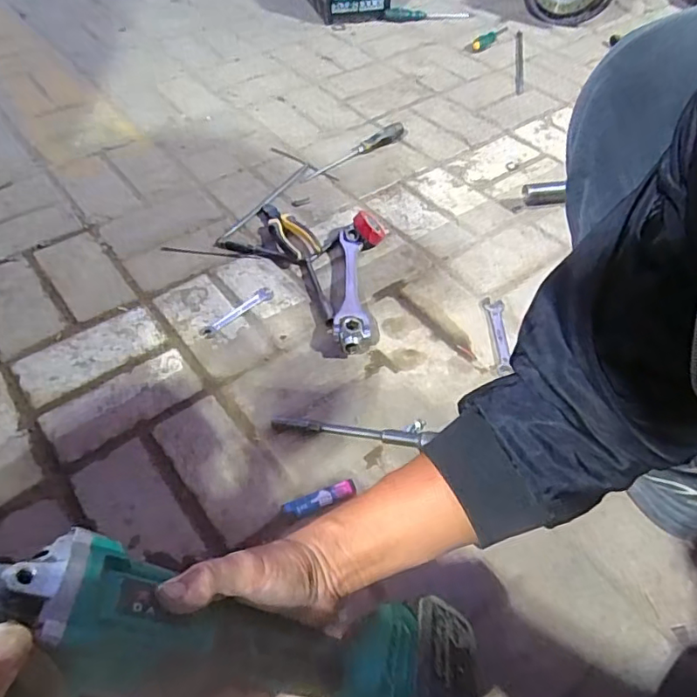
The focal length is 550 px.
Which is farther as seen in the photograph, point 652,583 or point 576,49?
point 576,49

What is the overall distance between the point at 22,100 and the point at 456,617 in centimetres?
121.7

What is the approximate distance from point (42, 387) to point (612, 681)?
26.95 inches

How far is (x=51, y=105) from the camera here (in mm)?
1088

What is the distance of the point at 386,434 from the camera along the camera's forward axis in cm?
63.9

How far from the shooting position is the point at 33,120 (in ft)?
3.436

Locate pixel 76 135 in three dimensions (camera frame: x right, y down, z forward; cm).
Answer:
(-50.7, -39.7, 102.3)

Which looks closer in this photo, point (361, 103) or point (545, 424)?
point (545, 424)

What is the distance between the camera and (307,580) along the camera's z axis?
0.342 meters

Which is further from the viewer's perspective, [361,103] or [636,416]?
[361,103]

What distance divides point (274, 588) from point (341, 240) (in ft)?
1.969

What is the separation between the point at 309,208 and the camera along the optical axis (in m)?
0.905

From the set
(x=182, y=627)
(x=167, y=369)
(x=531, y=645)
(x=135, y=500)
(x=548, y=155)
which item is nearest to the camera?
(x=182, y=627)

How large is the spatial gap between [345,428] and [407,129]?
66.3cm

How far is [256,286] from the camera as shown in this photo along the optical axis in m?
0.790

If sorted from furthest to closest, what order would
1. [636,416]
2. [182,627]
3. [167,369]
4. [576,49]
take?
[576,49], [167,369], [636,416], [182,627]

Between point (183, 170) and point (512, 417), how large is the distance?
0.809m

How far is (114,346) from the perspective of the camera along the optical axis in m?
0.718

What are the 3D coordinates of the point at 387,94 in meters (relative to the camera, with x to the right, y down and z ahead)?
(0.081, -0.531, 1.148)

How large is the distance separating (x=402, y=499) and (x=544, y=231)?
2.167ft

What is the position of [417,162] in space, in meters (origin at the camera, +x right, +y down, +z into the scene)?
(0.126, -0.338, 0.995)

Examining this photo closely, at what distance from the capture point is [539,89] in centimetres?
117.4

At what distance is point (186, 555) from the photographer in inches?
21.69
